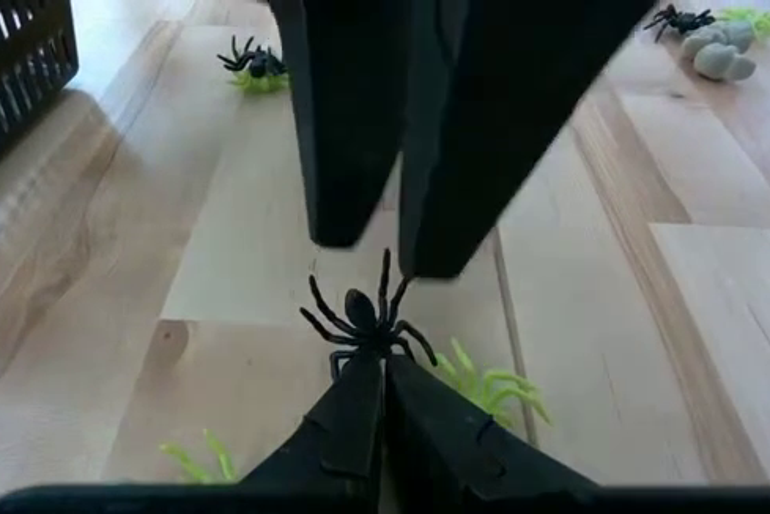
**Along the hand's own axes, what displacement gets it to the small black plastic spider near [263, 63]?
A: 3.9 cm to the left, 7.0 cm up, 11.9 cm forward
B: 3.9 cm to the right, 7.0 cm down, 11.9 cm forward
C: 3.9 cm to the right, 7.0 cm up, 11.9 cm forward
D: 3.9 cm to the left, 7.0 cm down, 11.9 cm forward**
A: 3.9 cm to the left, 7.0 cm up, 11.9 cm forward

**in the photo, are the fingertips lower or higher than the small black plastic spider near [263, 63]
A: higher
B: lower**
B: lower

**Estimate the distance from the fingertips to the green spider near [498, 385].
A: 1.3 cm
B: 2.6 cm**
B: 2.6 cm

